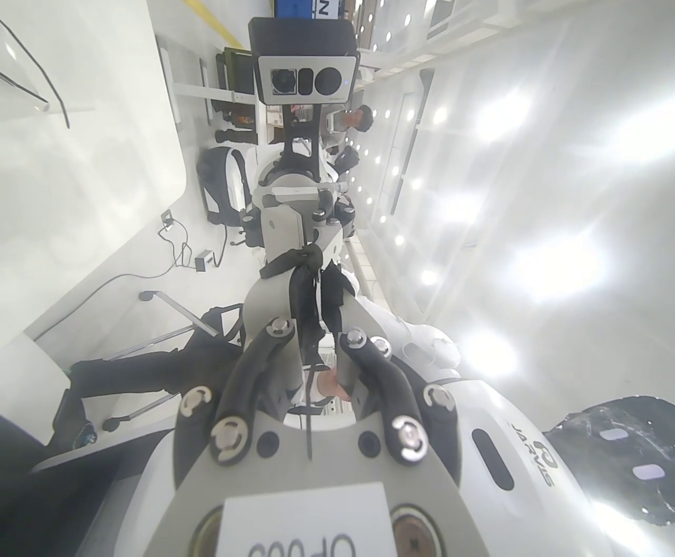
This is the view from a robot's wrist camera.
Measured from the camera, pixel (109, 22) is 288 millimetres away.
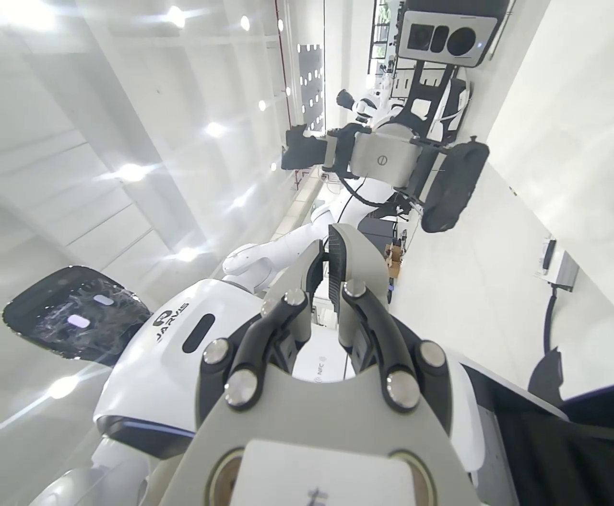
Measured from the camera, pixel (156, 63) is 3697 millimetres away.
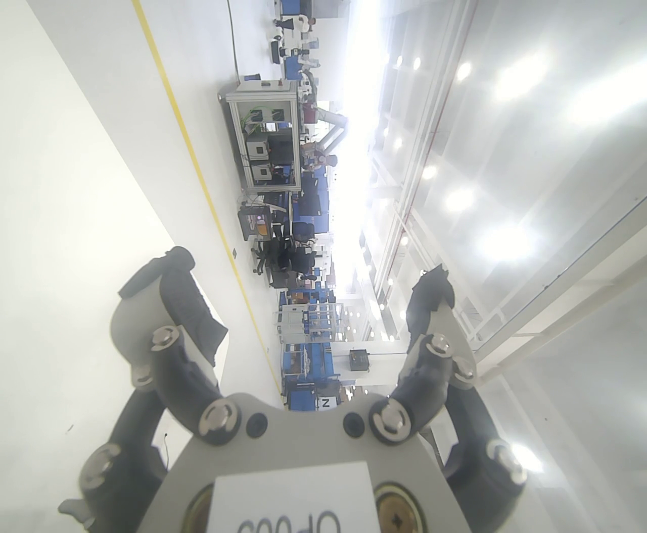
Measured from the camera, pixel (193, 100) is 2024 millimetres away.
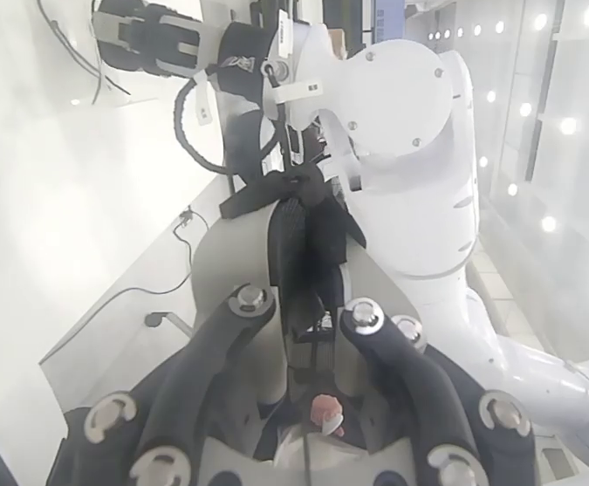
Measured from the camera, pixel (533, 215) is 5551 millimetres away.
